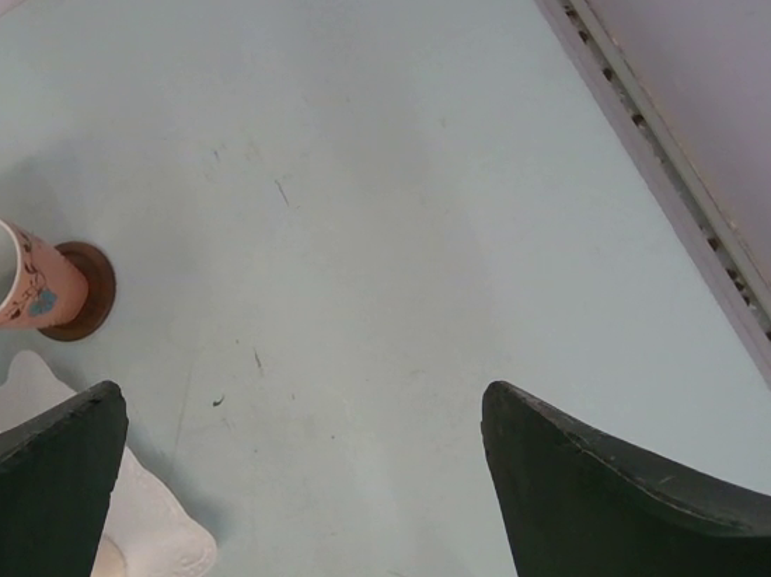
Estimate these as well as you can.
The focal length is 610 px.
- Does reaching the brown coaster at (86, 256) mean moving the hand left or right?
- Left
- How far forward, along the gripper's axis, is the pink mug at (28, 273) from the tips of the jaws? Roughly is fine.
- 22 cm
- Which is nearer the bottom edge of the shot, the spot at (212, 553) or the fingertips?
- The spot at (212, 553)
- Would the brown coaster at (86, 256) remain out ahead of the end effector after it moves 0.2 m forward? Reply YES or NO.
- YES
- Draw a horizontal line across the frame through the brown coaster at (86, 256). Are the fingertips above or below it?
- Below
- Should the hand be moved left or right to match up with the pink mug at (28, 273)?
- Left
